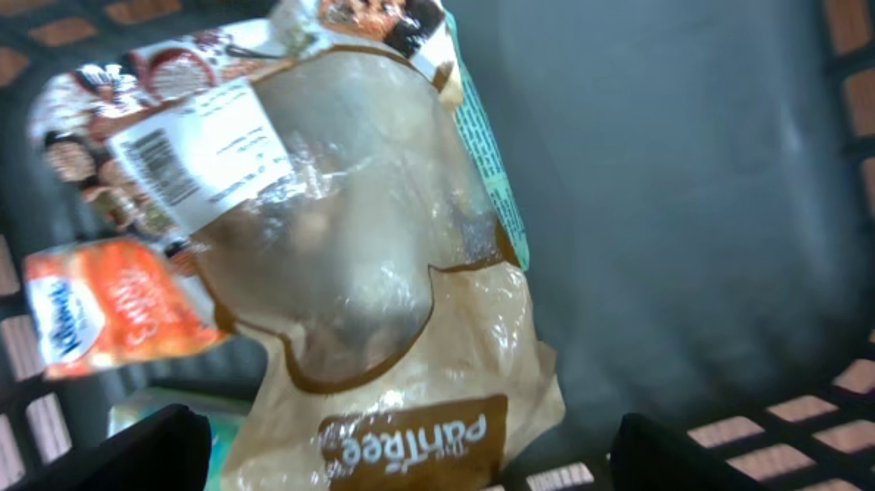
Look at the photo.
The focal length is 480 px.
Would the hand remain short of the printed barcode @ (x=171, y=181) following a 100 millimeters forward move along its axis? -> no
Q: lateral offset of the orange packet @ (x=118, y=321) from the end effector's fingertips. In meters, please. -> 0.115 left
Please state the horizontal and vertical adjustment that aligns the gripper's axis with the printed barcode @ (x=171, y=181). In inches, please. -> 3.0 left and 1.1 up
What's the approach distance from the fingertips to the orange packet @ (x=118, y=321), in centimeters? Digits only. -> 9.0
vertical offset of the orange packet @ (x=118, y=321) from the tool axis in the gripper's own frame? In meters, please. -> 0.032 down
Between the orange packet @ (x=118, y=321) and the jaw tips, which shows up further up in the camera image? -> the orange packet @ (x=118, y=321)
